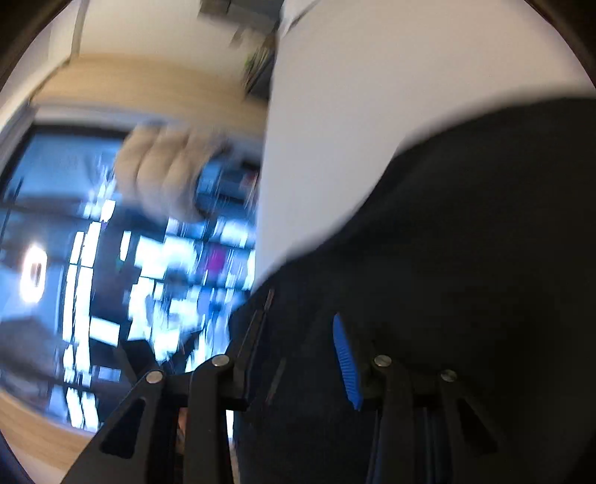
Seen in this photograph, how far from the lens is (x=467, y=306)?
0.10 m

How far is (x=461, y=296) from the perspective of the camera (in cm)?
10.2

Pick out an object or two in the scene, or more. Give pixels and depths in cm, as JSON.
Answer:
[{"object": "pants", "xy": [466, 242], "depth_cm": 10.4}]

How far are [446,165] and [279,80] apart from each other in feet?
2.24

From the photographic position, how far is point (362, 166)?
21.0 cm

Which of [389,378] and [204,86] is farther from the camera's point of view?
[204,86]

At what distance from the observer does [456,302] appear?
104 mm

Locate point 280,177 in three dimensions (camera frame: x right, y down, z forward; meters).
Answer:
(-0.028, -0.135, 0.368)

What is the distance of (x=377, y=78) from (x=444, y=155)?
0.575 ft

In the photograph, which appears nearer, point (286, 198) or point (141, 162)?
point (286, 198)

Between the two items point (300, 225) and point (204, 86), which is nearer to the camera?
point (300, 225)

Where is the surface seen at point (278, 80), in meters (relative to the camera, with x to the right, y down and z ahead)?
(-0.059, -0.557, 0.563)

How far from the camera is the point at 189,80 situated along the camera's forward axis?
157.6 centimetres

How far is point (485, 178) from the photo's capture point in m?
0.09

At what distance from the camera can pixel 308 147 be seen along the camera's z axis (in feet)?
1.01

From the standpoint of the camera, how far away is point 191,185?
3.416 feet

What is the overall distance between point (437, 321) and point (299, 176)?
0.866ft

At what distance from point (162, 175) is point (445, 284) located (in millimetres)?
1276
